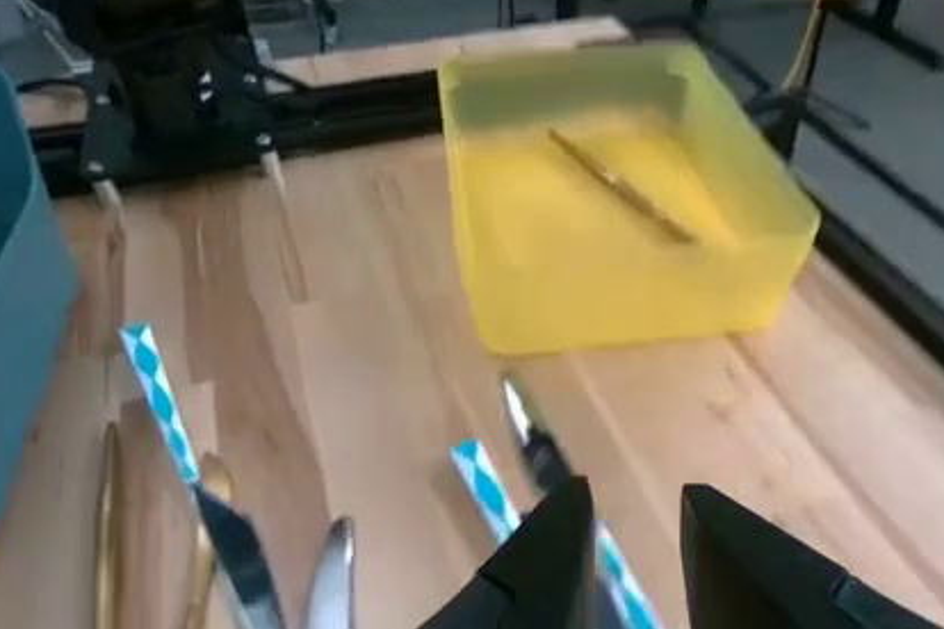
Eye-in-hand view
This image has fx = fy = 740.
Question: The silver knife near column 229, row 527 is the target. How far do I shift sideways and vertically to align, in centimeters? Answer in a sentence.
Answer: The planar move that aligns the end effector with the silver knife near column 229, row 527 is 16.4 centimeters to the left and 11.4 centimeters down.

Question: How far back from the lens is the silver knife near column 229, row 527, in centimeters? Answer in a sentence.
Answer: The camera sees the silver knife near column 229, row 527 at a depth of 31.6 centimeters.

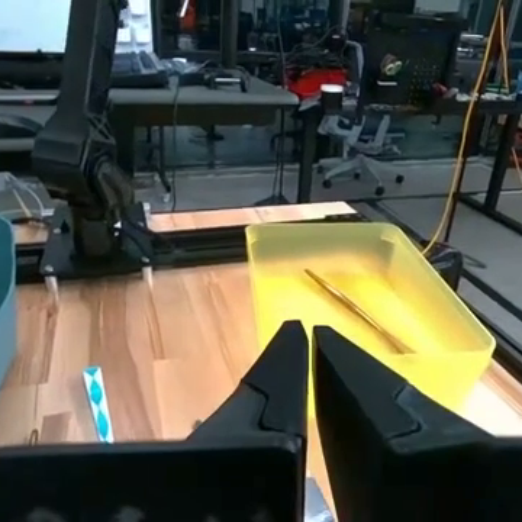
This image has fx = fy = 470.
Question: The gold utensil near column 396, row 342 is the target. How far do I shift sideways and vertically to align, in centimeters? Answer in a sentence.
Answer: The planar move that aligns the end effector with the gold utensil near column 396, row 342 is 11.1 centimeters to the right and 18.6 centimeters down.

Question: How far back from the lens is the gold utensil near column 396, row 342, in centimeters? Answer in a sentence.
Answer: The camera sees the gold utensil near column 396, row 342 at a depth of 46.8 centimeters.

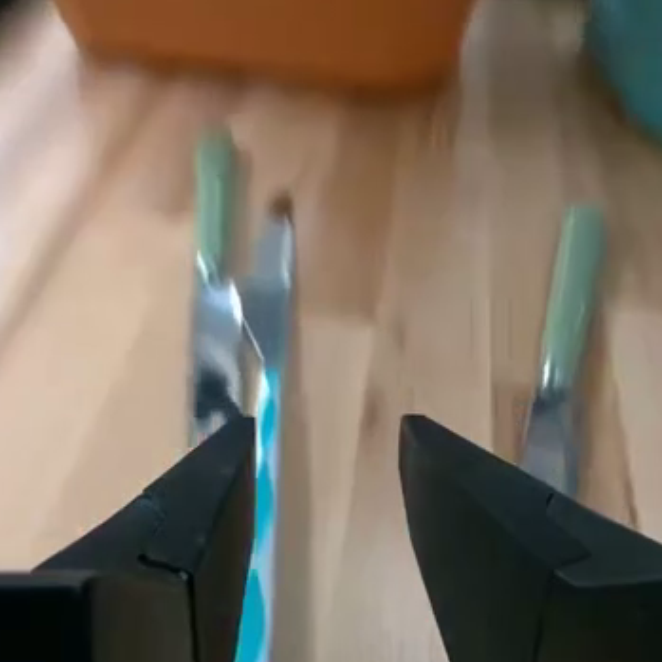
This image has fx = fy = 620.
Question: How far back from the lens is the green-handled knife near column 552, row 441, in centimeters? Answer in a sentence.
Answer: The camera sees the green-handled knife near column 552, row 441 at a depth of 20.6 centimeters.

